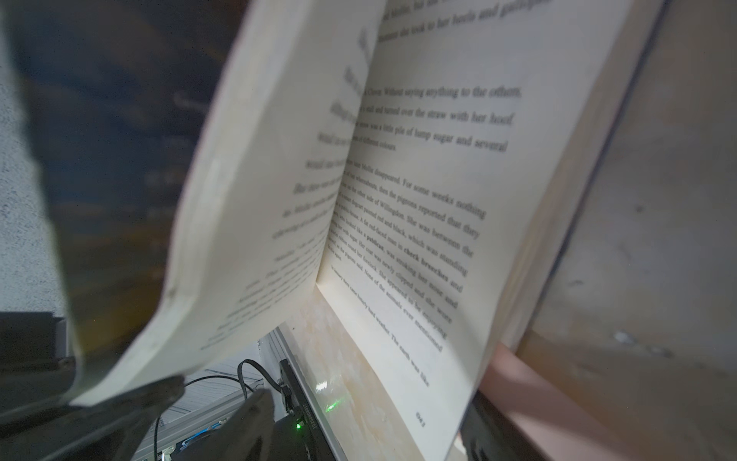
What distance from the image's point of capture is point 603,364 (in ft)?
0.22

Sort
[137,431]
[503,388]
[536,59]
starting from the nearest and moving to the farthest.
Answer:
1. [536,59]
2. [503,388]
3. [137,431]

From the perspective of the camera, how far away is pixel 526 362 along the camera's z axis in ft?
0.28

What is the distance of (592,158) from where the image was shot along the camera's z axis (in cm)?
6.1

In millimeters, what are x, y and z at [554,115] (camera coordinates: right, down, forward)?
(45, -28, 61)

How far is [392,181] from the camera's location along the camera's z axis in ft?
0.35

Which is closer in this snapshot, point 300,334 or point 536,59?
point 536,59

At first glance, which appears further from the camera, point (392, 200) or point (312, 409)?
point (312, 409)

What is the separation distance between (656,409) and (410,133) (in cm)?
9.6

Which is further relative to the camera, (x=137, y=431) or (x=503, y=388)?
(x=137, y=431)

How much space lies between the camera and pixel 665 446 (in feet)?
0.20

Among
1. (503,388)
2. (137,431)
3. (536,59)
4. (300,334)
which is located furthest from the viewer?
(300,334)

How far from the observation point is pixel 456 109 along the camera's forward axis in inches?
3.07

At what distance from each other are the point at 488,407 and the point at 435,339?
30 millimetres

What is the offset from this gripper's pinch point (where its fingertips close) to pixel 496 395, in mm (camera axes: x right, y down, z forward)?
(39, -4, -9)

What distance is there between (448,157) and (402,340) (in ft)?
0.27

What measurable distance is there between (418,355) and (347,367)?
0.11 metres

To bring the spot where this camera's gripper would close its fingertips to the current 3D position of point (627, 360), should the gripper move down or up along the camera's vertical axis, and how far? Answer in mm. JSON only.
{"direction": "up", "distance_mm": 24}

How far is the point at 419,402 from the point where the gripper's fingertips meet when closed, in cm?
4.1

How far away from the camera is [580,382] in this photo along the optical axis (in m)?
0.07

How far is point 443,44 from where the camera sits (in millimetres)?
76

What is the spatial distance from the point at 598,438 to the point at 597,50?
0.292 ft

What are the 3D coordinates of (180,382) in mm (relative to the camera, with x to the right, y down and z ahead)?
(-68, 48, 95)

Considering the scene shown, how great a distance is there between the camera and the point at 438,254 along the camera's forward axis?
9.7 cm

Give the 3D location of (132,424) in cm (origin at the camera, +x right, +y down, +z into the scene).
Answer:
(-8.7, 6.3, 9.6)

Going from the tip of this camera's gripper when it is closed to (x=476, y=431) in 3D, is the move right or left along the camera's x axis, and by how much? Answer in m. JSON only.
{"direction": "right", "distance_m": 0.030}

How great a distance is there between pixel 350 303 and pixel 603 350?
4.52 inches
